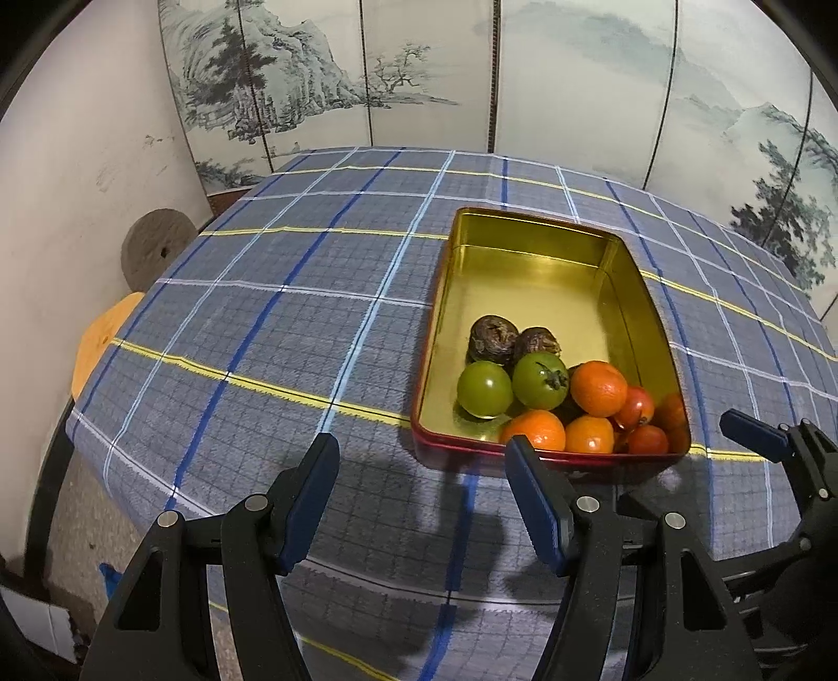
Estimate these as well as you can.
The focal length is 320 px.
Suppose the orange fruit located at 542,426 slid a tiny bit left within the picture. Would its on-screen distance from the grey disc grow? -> No
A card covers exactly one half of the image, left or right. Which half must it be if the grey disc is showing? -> Right
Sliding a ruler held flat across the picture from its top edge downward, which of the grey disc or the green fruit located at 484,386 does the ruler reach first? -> The grey disc
